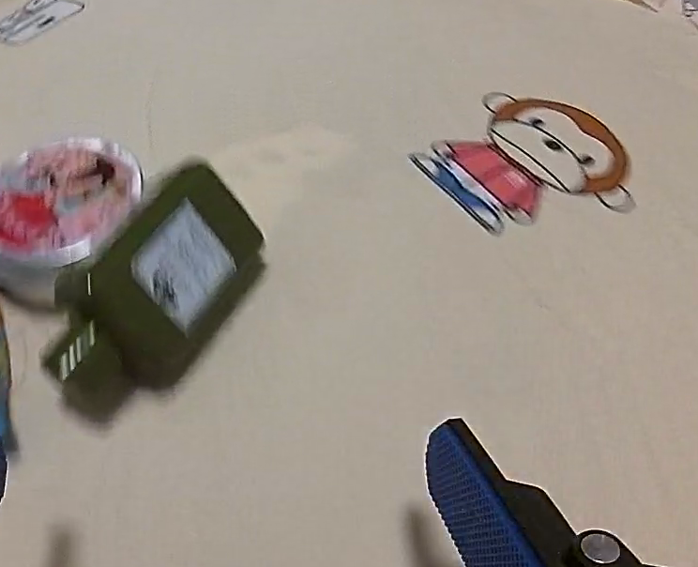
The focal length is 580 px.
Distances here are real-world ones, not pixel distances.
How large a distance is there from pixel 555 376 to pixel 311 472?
87 mm

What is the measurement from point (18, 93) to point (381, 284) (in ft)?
0.774

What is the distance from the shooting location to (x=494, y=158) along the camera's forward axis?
0.854 feet

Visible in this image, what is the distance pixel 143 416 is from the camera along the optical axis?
0.161 metres

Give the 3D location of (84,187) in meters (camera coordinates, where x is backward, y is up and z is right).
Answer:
(-0.190, 0.035, -0.094)

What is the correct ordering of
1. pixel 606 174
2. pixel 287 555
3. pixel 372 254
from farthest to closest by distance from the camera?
pixel 606 174 → pixel 372 254 → pixel 287 555

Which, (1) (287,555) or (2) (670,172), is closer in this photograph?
(1) (287,555)

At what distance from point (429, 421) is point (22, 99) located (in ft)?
0.878

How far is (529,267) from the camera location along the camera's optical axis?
0.216 m

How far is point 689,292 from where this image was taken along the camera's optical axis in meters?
0.214

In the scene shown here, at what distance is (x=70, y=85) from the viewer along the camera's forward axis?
0.281 meters

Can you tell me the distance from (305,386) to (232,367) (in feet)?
0.078

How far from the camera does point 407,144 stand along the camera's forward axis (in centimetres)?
26.1

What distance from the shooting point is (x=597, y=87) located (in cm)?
31.6

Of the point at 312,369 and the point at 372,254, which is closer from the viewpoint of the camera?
the point at 312,369

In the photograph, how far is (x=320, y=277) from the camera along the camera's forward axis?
0.668ft

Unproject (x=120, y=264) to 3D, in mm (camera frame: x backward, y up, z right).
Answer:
(-152, 5, -63)

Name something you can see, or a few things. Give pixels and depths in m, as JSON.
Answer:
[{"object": "green box", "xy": [166, 280], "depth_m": 0.162}]
